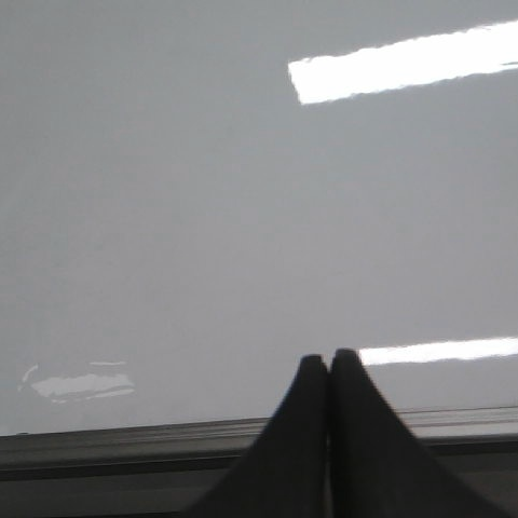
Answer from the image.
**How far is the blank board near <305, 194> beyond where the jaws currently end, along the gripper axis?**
25 cm

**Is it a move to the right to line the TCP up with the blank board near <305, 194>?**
no

